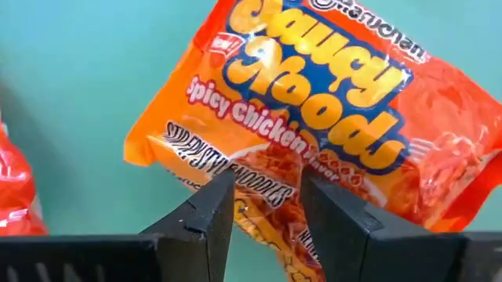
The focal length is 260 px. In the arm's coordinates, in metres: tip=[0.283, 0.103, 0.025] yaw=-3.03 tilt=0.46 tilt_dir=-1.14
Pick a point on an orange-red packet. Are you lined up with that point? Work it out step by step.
Orange-red packet: at (314, 126)
Spot straight below the gripper: (274, 184)
Offset right in the picture ≈ 0.016 m
Offset up in the picture ≈ 0.022 m
Picture right, in the arm's axes = (cos(yaw), sin(yaw)) = (cos(-3.03), sin(-3.03)) = (-0.994, -0.111)
Picture up, in the arm's axes = (-sin(yaw), cos(yaw)) = (0.111, -0.994)
Move = offset right * picture right + offset up * picture up = 0.016 * (-0.994, -0.111) + 0.022 * (0.111, -0.994) = (-0.013, -0.024) m
Target = tip + move = (0.283, 0.103) + (-0.013, -0.024) = (0.270, 0.079) m
Length of the move = sqrt((-0.013)^2 + (-0.024)^2) = 0.027 m
Lined up (within 0.02 m)? 0.027 >= 0.02, so no
